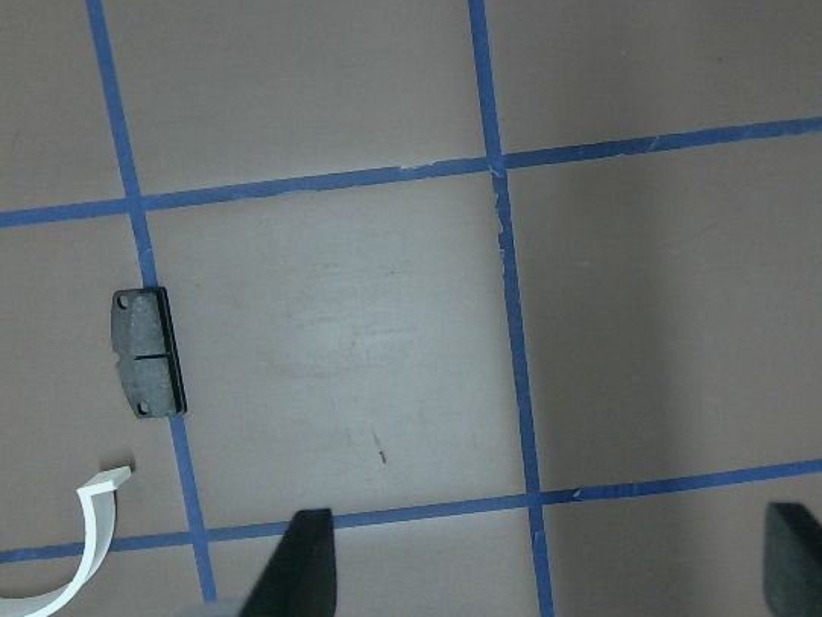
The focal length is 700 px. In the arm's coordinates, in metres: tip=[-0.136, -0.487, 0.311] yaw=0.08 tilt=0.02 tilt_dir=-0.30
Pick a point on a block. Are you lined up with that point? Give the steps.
Block: at (149, 351)
Spot straight below the gripper: (504, 295)
Error right in the image ≈ -0.238 m
Error up in the image ≈ -0.031 m
Image right, in the arm's axes = (cos(yaw), sin(yaw)) = (cos(0.08), sin(0.08)) = (0.997, 0.080)
Image up, in the arm's axes = (-sin(yaw), cos(yaw)) = (-0.080, 0.997)
Move = error right · image right + error up · image up = -0.238 · (0.997, 0.080) + (-0.031) · (-0.080, 0.997) = (-0.235, -0.050) m
New position = tip + move = (-0.136, -0.487) + (-0.235, -0.050) = (-0.371, -0.537) m
Distance to move = √((-0.235)² + (-0.050)²) = 0.240 m
Lined up (within 0.02 m)? 0.240 ≥ 0.02, so no
